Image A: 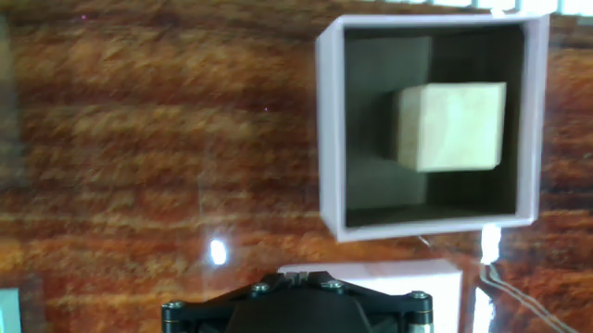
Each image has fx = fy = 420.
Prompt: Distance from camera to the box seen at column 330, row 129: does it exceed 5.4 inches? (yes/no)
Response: yes

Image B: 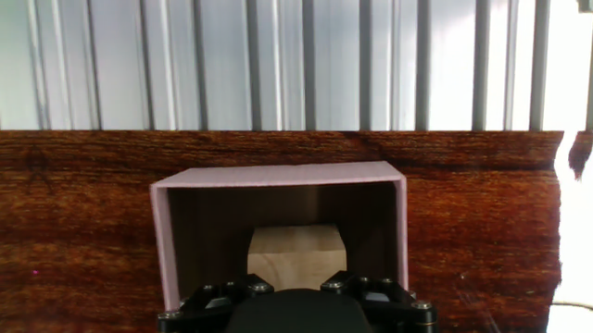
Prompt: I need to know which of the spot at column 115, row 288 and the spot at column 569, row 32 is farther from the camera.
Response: spot at column 115, row 288

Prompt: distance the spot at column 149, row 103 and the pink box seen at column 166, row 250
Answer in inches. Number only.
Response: 4.7

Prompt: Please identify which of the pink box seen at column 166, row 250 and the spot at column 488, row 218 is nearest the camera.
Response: pink box seen at column 166, row 250

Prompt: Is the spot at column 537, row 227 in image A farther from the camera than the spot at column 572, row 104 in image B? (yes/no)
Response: yes

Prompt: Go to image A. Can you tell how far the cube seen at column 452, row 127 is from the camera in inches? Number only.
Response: 11.8

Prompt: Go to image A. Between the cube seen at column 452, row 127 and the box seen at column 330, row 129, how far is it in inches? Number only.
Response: 3.4

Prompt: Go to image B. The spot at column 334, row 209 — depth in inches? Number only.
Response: 12.3

